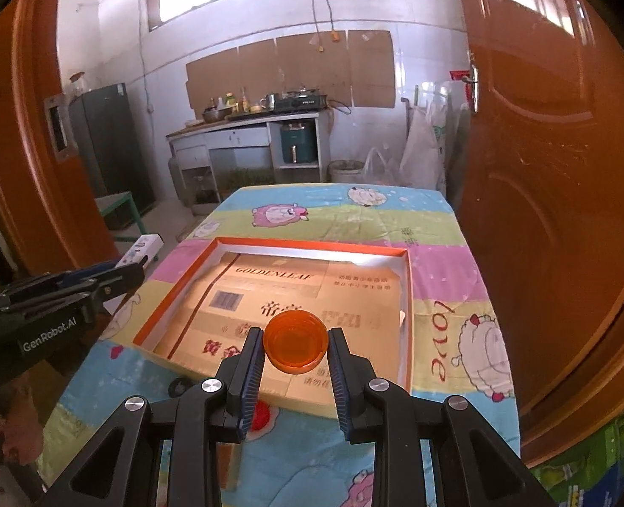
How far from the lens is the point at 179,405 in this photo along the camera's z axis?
2.30 inches

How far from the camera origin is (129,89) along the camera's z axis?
1.94 metres

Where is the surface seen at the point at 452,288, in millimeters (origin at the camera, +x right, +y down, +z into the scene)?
(194, 46, 323)

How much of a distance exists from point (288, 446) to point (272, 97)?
220.1 centimetres

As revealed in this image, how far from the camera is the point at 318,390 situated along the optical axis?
0.23 m

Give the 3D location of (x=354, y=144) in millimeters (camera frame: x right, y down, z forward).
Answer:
(339, -865, 1933)

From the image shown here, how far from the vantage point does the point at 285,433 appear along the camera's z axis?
0.19 meters

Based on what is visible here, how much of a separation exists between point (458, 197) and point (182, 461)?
1637 millimetres

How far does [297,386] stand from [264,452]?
74mm

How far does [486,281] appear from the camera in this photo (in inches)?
29.04

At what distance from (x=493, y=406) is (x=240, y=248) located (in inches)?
16.24

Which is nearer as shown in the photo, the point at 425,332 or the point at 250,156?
the point at 425,332

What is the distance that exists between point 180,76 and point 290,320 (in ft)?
8.99

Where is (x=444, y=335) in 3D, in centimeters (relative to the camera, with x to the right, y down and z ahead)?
(15.4, 9.1, 26.3)

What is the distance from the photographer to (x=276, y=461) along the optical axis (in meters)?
0.17

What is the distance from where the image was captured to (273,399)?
0.20 m

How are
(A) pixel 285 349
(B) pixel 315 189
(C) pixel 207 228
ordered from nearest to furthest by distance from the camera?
(A) pixel 285 349 < (C) pixel 207 228 < (B) pixel 315 189

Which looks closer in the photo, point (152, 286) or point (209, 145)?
point (152, 286)

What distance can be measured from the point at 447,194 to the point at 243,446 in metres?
1.64

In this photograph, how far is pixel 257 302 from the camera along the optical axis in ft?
1.06

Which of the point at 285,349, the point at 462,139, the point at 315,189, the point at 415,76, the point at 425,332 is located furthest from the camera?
the point at 415,76

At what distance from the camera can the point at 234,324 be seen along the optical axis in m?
0.30

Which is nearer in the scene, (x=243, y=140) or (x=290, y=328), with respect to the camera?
(x=290, y=328)
